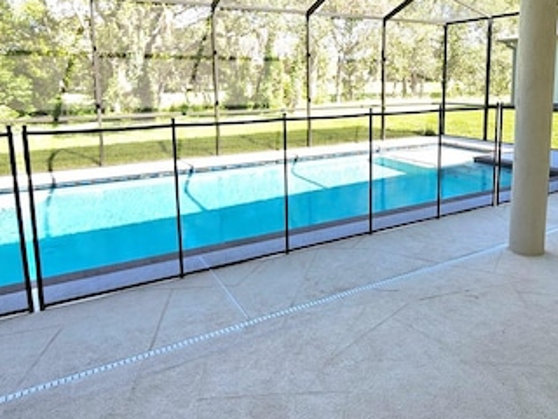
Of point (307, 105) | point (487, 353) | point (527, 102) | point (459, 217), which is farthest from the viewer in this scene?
point (307, 105)

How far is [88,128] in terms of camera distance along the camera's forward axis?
7716 millimetres

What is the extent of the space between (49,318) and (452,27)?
9.00 m

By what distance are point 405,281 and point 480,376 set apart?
1097 mm

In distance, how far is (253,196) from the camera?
7040mm

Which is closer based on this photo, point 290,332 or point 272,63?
point 290,332

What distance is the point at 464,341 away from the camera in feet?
8.21

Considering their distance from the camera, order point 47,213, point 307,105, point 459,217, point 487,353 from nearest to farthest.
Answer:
point 487,353
point 459,217
point 47,213
point 307,105

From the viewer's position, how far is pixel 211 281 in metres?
3.51

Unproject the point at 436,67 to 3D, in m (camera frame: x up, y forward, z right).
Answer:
(3.12, 9.48, 3.48)

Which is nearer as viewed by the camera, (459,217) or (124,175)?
(459,217)

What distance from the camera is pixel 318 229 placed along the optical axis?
4.51 metres

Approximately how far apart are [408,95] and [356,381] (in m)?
8.44

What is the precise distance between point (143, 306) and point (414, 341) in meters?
1.70

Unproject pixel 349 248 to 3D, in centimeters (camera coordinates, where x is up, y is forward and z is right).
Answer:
(-31, 397, 63)

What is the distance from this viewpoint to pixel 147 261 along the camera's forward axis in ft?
13.2

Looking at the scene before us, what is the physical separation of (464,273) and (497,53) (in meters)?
8.71

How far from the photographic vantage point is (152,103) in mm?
8063

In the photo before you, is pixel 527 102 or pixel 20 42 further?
pixel 20 42

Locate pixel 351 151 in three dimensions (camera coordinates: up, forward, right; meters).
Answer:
(1.22, 9.33, 1.53)

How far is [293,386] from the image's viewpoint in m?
2.29

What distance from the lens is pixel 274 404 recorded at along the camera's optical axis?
2.19 meters

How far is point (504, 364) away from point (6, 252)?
15.9 ft
